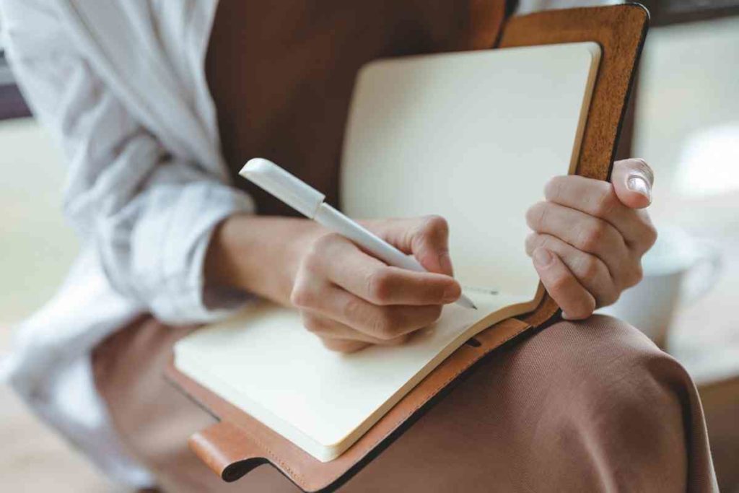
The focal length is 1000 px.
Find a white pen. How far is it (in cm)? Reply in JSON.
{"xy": [328, 215], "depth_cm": 47.7}
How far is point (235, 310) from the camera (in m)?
0.638
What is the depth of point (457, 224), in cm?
55.7
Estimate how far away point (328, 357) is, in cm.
53.1
